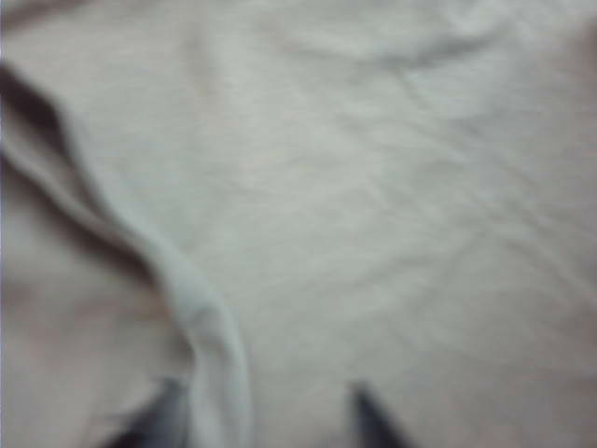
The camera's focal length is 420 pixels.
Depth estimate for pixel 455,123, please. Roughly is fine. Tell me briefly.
The depth is 0.21 m.

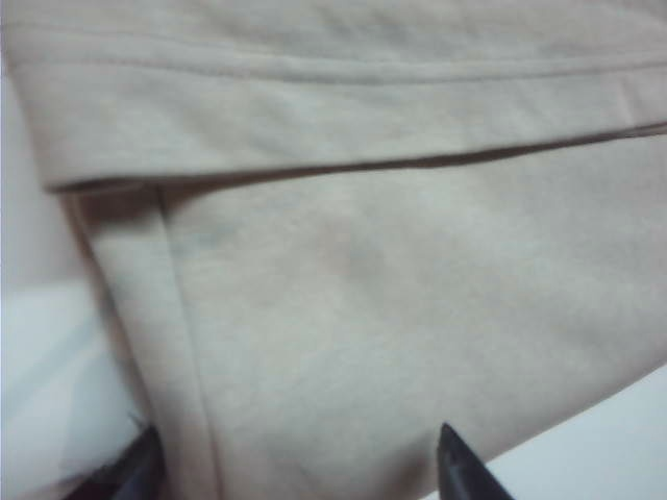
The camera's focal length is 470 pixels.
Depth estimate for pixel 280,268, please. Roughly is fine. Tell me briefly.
The depth is 0.12 m.

